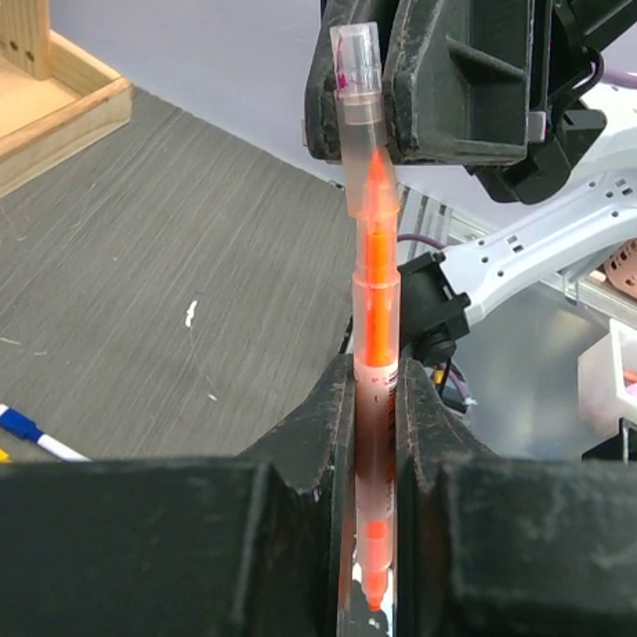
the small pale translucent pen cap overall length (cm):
1.2
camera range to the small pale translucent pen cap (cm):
9.4
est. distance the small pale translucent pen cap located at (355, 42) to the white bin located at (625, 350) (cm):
67.2
